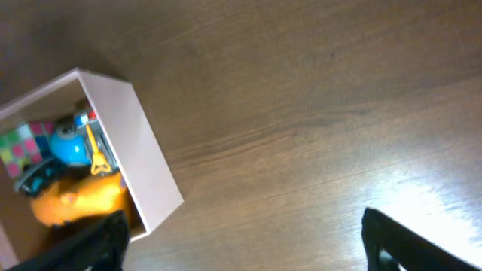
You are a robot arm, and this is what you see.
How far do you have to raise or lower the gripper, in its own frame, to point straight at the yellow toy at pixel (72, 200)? 12.6 cm down
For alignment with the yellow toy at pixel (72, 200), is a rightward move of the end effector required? no
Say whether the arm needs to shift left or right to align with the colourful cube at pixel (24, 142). left
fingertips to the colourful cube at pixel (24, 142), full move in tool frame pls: 27.5 cm left; 6.6 cm down; 20.3 cm forward
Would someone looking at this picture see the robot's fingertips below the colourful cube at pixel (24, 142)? yes
